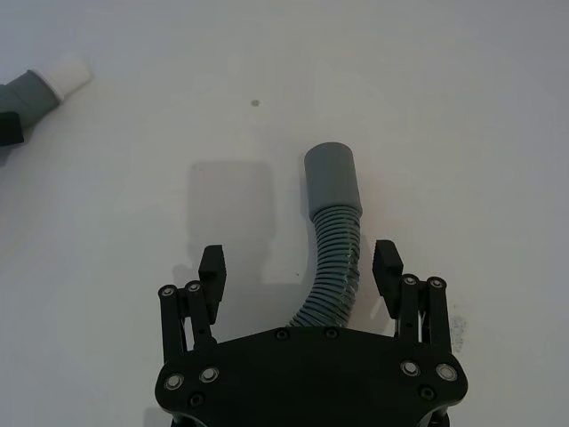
Please compare point 319,310 and point 326,20 and say which is nearer to the camera. Reply in plain English.
=> Between point 319,310 and point 326,20, the one that comes first in depth is point 319,310.
checking depth order, point 347,277 or point 306,128 nearer the camera? Reply in plain English.
=> Depth-wise, of point 347,277 and point 306,128, the nearer is point 347,277.
how far point 306,128 from point 347,277
Reply in plain English.
=> In the real scene, point 306,128 and point 347,277 are separated by 3.9 inches, point to point.
How far away does point 338,287 sit from the point where this was shot? Reply in plain English.
=> From the viewpoint of this photo, point 338,287 is 6.5 inches away.
Give me the depth of point 376,60. Reply in plain English.
=> The camera is separated from point 376,60 by 9.5 inches.
Determine whether point 278,39 is located at a distance greater than 20 inches from the camera. Yes or no?
=> no
Judging from the image, how far is point 278,39 from point 326,20? Reply in plain English.
=> The distance of point 278,39 from point 326,20 is about 1.6 inches.
Tell me how far it is between point 319,310 and point 338,287. Reply in plain English.
=> The distance from point 319,310 to point 338,287 is 0.5 inches.
